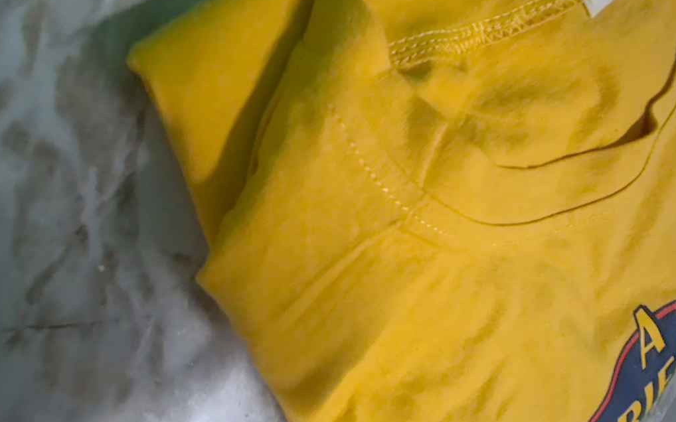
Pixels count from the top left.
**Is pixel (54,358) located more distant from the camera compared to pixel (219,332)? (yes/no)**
No.

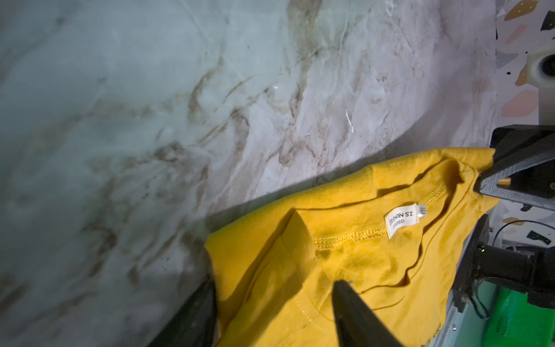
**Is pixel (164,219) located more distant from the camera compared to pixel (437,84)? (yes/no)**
No.

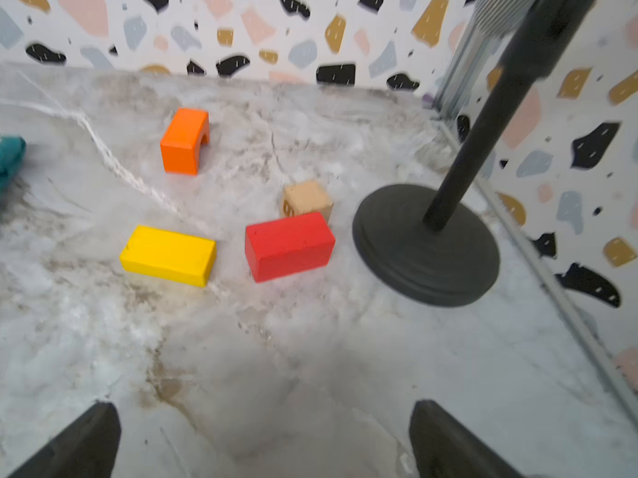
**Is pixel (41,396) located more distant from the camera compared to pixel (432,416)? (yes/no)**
Yes.

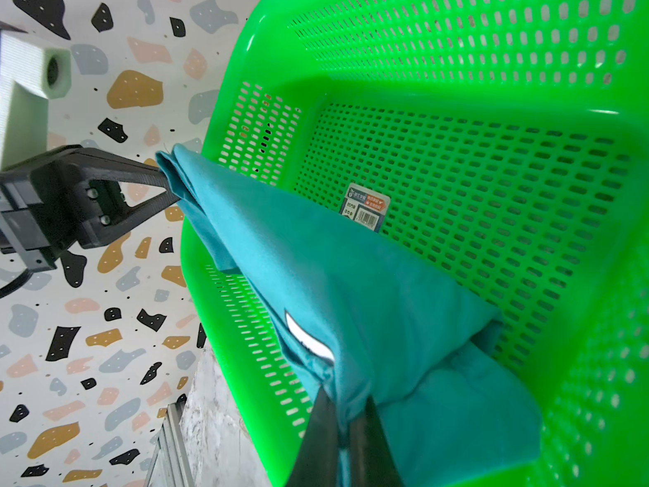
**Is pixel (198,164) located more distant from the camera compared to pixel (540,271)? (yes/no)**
Yes.

